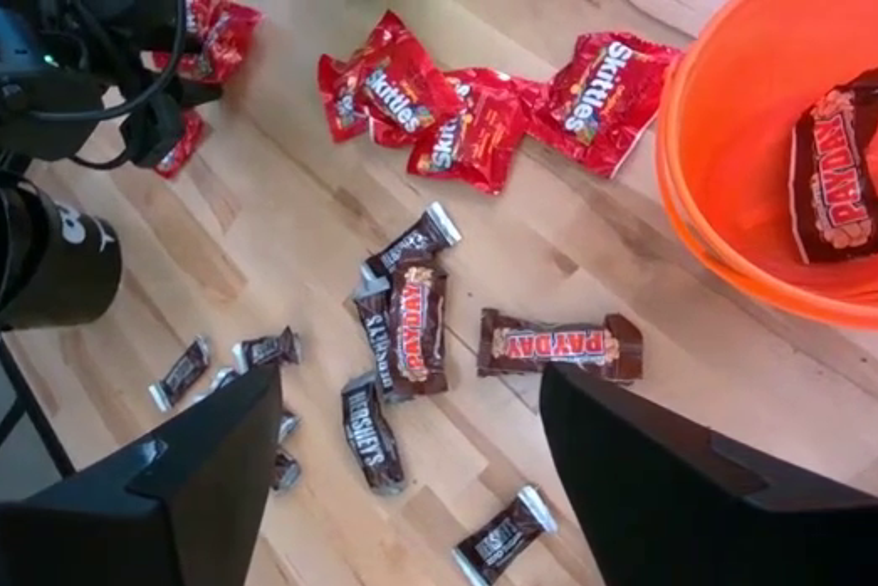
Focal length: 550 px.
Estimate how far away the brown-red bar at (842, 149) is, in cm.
27.2
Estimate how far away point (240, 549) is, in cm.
8.2
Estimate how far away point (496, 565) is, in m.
0.34
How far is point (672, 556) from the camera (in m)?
0.07
